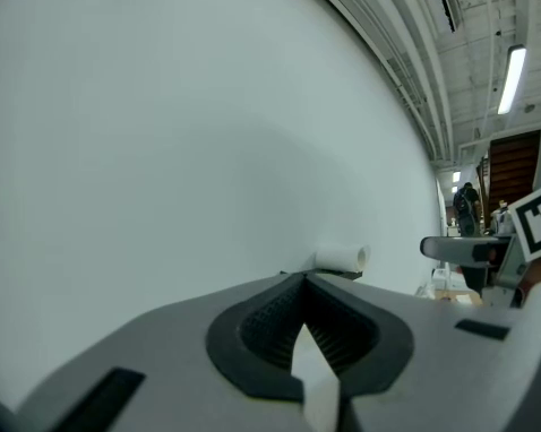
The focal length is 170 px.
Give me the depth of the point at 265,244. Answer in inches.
12.3

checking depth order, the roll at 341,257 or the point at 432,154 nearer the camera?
roll at 341,257

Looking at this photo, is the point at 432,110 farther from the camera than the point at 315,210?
Yes.

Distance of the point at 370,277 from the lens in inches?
21.0

